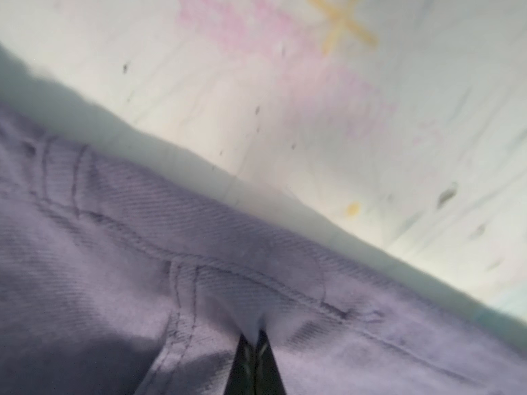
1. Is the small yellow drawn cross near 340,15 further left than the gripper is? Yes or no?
No.
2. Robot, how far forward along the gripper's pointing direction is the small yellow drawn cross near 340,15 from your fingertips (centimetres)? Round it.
2
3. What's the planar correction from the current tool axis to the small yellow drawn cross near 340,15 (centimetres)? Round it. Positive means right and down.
(3, -10)
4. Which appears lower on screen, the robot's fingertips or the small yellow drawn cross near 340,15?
The robot's fingertips.
